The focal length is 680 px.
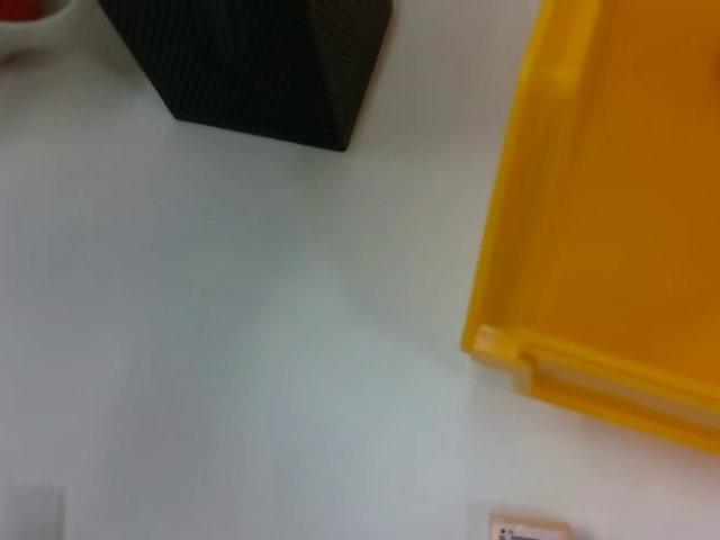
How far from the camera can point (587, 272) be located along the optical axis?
0.725 ft

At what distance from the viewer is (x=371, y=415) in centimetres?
21.7

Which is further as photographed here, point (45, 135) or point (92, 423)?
point (45, 135)

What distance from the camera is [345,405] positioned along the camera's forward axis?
8.65 inches

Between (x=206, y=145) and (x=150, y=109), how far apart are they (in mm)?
30

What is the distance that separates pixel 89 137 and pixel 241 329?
10.6 centimetres

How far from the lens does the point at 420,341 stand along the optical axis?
0.22 meters

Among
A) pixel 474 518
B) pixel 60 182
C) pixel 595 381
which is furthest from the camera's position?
pixel 60 182

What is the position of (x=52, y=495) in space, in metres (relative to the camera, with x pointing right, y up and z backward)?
(-0.101, -0.072, -0.221)

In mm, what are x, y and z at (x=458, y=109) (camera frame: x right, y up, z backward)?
(34, 61, -255)

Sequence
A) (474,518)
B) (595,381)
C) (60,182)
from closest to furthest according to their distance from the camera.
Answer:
(595,381), (474,518), (60,182)

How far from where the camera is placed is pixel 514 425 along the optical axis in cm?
21.1

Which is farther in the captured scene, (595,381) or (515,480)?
(515,480)

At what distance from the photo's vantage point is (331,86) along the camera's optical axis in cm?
22.1

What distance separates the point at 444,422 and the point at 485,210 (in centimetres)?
7.5

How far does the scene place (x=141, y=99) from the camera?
0.903 ft

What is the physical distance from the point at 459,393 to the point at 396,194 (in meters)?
0.07

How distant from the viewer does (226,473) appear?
21.7cm

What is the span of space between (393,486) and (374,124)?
131 mm

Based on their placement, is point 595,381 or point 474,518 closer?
point 595,381

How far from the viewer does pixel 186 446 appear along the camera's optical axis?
8.72 inches

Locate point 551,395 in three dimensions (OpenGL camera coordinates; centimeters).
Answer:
(4.9, -3.3, -18.2)

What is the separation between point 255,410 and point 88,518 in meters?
0.06
